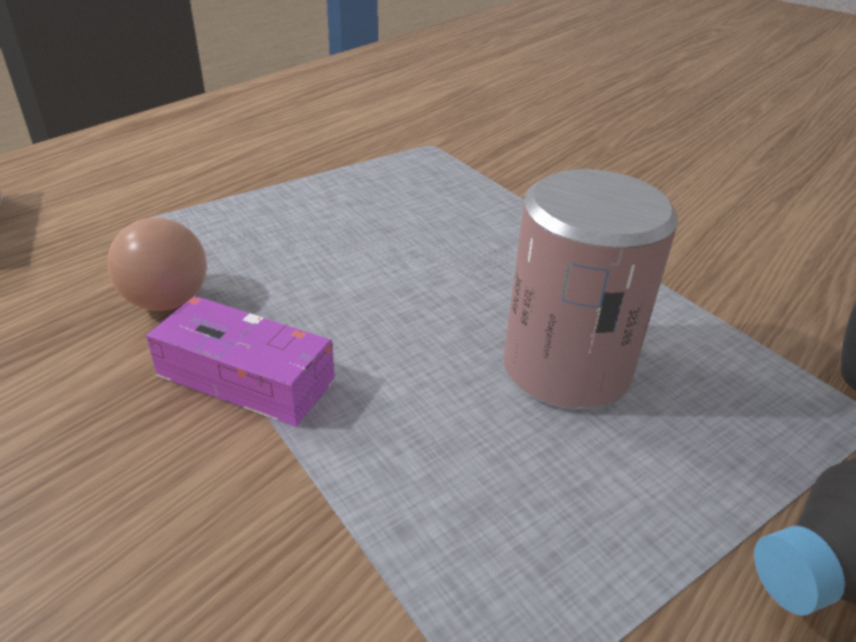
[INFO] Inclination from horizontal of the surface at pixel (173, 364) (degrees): 90
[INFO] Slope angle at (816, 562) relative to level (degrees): 21
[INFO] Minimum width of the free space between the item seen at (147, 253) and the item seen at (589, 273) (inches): 7.4
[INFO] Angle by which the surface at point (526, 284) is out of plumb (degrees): 0
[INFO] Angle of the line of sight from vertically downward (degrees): 52
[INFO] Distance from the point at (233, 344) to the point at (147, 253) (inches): 3.3
